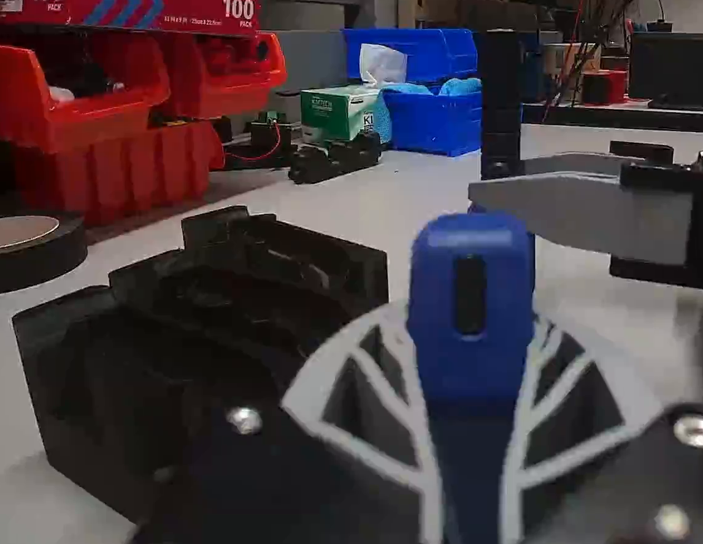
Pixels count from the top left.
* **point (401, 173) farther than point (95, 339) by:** 0.440 metres
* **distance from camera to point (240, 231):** 0.289 metres
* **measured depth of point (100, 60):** 0.458 metres
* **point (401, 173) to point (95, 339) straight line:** 0.476 metres
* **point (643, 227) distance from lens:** 0.185 metres
